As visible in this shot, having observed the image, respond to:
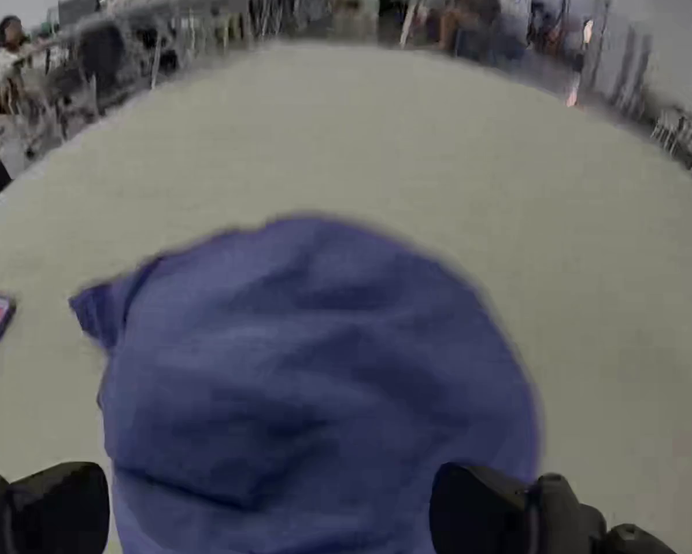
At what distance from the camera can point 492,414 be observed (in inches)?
6.12

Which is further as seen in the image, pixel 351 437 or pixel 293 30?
pixel 293 30

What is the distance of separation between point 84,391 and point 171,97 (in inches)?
23.47

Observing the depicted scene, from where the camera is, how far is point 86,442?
0.138 metres

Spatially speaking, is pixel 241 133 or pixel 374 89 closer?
pixel 241 133

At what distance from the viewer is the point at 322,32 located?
360.8 cm

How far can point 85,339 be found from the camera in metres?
0.186

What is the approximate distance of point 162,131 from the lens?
0.413m

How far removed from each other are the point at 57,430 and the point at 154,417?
109mm

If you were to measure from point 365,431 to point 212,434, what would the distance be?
6.9 cm

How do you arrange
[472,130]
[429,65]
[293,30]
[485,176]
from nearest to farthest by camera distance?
[485,176] < [472,130] < [429,65] < [293,30]

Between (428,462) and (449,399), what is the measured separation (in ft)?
0.106

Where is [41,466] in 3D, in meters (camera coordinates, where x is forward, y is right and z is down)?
(0.118, -0.184, 0.119)

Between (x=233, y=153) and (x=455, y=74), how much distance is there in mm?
706

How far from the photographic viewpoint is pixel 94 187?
313 millimetres

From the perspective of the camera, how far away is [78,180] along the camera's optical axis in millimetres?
326

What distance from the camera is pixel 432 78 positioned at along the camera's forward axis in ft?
2.240

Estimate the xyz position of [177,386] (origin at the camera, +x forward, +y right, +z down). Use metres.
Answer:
(0.121, -0.070, 0.046)

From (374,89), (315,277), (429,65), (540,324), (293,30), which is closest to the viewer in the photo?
(315,277)

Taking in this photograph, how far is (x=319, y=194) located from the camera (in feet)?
1.020

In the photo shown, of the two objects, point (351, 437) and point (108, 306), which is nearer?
point (351, 437)

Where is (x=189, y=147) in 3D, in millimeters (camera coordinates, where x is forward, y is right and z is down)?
(373, -192, -173)

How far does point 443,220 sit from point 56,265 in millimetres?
370
